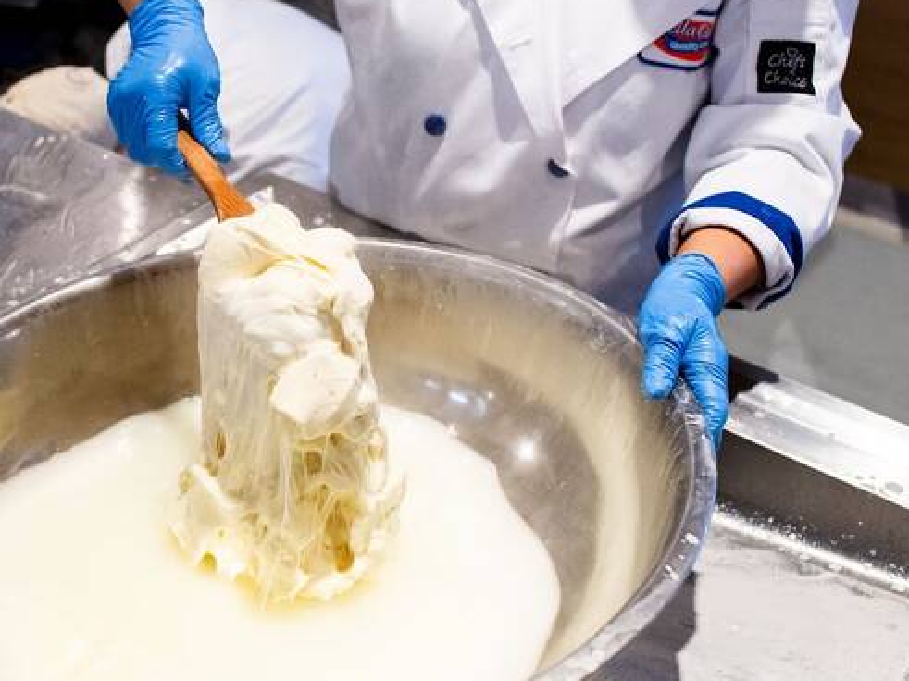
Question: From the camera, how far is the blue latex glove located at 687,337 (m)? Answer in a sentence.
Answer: Looking through the camera, the blue latex glove located at 687,337 is about 1.55 metres away.

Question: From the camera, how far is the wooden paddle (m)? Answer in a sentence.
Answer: Looking through the camera, the wooden paddle is about 1.63 metres away.

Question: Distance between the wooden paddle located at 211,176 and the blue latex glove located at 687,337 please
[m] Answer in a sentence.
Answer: In the real scene, the wooden paddle located at 211,176 and the blue latex glove located at 687,337 are separated by 0.45 metres, point to point.

